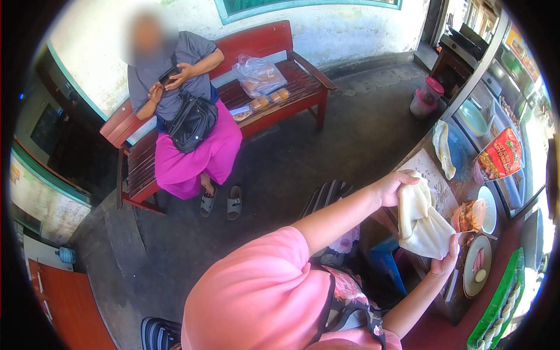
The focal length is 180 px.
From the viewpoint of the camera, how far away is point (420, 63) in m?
1.60

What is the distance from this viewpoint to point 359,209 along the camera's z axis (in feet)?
1.18

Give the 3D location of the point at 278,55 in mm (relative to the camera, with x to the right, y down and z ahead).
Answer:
(-47, -912, 1096)

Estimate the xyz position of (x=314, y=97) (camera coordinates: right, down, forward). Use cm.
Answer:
(17.3, -49.1, 100.0)

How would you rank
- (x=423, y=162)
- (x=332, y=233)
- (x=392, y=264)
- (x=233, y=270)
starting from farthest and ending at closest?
(x=392, y=264) → (x=423, y=162) → (x=332, y=233) → (x=233, y=270)

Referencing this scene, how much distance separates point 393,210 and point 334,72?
156.6cm

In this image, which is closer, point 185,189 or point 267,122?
point 185,189

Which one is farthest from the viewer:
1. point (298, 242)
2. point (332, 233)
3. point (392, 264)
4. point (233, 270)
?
point (392, 264)

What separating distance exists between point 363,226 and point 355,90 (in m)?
1.28

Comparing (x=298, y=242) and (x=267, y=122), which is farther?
(x=267, y=122)

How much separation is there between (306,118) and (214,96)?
30.81 inches

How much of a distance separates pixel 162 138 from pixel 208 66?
1.407ft

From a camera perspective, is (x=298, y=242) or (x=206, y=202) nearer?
(x=298, y=242)

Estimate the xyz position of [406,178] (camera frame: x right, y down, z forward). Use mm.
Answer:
(259, 0, 321)

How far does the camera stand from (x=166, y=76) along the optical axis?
50.3cm

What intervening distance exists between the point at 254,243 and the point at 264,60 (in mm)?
1013

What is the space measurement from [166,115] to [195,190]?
463 mm

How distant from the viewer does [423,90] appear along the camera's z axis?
109.9 cm

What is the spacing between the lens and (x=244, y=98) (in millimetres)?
1022

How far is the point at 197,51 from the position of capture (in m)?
0.63

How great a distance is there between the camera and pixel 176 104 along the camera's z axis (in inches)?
26.47

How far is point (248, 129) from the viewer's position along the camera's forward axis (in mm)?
950

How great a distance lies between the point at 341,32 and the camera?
1.14 m
